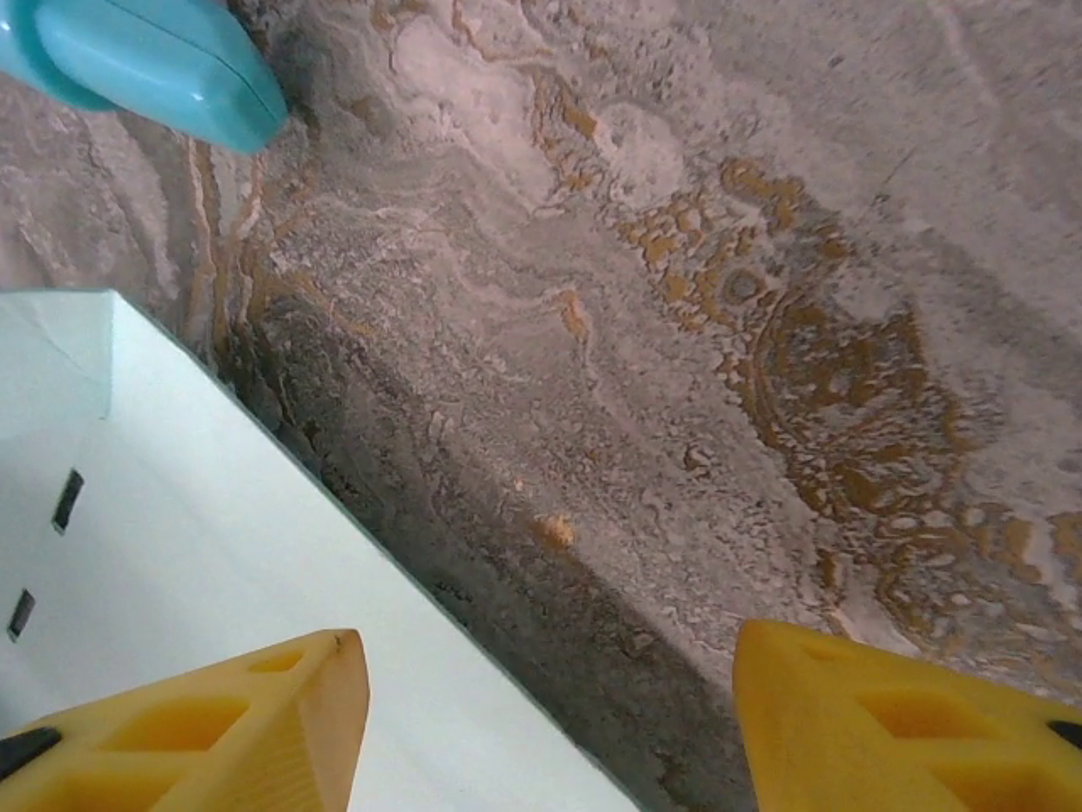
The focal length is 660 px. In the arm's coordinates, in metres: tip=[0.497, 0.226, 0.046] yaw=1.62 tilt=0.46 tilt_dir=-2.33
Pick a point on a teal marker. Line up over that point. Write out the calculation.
Teal marker: at (178, 63)
Spot straight below the gripper: (596, 590)
Gap right in the image ≈ -0.060 m
Gap up in the image ≈ 0.089 m
Image right, in the arm's axes = (cos(yaw), sin(yaw)) = (cos(1.62), sin(1.62)) = (-0.049, 0.999)
Image up, in the arm's axes = (-sin(yaw), cos(yaw)) = (-0.999, -0.049)
Move = gap right × image right + gap up × image up = -0.060 × (-0.049, 0.999) + 0.089 × (-0.999, -0.049) = (-0.086, -0.064) m
Target = tip + move = (0.497, 0.226) + (-0.086, -0.064) = (0.411, 0.162) m
Distance to move = √((-0.086)² + (-0.064)²) = 0.107 m
Lined up before moving (within 0.02 m)? 0.107 ≥ 0.02, so no
